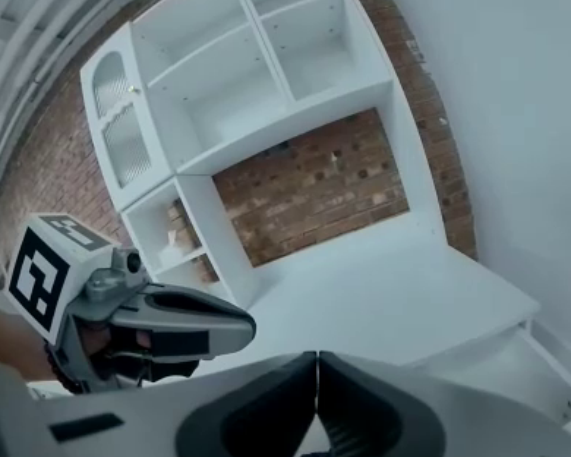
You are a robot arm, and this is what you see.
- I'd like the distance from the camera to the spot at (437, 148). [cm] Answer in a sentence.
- From the lens, the spot at (437, 148) is about 78.9 centimeters away.
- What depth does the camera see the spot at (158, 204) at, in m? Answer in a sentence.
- The spot at (158, 204) appears at a camera distance of 0.869 meters.
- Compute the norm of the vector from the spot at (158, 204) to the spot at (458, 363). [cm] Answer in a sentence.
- The spot at (158, 204) and the spot at (458, 363) sit about 109.1 centimeters from each other.
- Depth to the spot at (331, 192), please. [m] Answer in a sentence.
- The distance from the camera to the spot at (331, 192) is 0.907 meters.
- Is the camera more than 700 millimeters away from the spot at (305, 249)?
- yes
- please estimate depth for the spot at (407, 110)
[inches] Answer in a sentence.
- The camera sees the spot at (407, 110) at a depth of 20.2 inches.
